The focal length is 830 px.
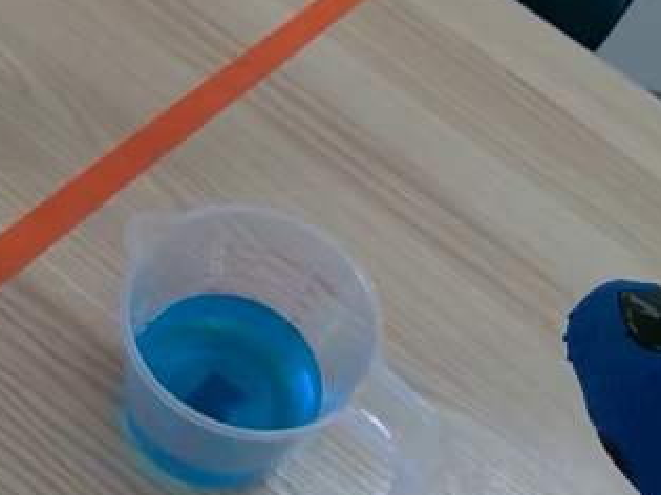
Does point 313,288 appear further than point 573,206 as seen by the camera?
No

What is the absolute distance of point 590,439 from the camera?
0.416m

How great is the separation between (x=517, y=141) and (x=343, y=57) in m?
0.122

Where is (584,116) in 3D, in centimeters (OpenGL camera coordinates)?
(17.1, 8.8, -56.2)

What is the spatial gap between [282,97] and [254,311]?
0.172 meters

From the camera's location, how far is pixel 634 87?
601 millimetres

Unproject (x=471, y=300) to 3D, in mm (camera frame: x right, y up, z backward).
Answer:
(75, -29, -440)

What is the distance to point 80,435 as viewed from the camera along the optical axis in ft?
1.095

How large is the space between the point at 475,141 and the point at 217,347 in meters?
0.241

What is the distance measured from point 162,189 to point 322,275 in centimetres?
12.8

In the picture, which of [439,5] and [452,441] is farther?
[439,5]

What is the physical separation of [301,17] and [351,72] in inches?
1.98

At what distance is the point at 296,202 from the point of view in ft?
1.443

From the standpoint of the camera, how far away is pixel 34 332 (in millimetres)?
352

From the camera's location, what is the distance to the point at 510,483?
1.267ft

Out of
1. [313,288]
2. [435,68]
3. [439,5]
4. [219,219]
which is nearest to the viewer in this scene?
[219,219]

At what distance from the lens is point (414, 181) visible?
1.561ft

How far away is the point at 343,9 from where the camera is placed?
542 millimetres

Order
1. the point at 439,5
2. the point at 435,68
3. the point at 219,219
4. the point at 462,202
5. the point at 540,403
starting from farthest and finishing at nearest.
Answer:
the point at 439,5, the point at 435,68, the point at 462,202, the point at 540,403, the point at 219,219

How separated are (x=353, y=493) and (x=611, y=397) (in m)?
0.270

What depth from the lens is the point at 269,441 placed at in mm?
286

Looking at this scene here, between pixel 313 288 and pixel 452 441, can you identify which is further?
pixel 452 441

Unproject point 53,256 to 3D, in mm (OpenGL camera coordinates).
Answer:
(-127, -5, -375)
